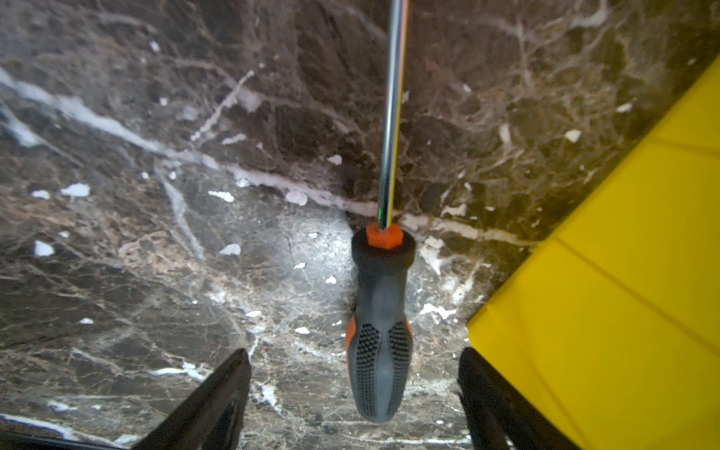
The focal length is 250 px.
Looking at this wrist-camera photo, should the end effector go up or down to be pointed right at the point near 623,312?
up

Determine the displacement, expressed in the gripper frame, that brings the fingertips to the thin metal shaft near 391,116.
right by 0.013 meters, up by 0.079 meters, forward by 0.024 meters

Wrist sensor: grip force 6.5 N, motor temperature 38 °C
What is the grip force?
6.5 N

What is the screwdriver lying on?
The screwdriver is on a dark marble-patterned surface.

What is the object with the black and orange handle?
A screwdriver

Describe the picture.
A screwdriver with a black and orange handle lies on a dark, white-veined marble-look surface beside a bright yellow item, with dark gripper fingers at the bottom edge.

